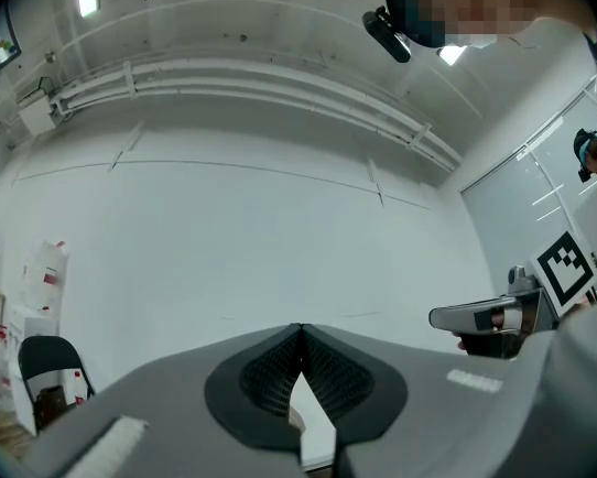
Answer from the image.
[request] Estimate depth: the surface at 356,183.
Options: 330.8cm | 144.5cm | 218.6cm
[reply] 144.5cm
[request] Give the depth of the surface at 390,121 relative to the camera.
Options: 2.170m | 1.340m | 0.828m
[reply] 1.340m
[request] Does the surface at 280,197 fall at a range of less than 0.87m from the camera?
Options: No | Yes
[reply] No
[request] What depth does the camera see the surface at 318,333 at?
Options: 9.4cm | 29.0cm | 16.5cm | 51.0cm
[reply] 9.4cm
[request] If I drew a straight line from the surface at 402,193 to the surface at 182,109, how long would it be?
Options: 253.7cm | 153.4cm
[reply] 253.7cm
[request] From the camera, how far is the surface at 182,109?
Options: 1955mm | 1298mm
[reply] 1298mm
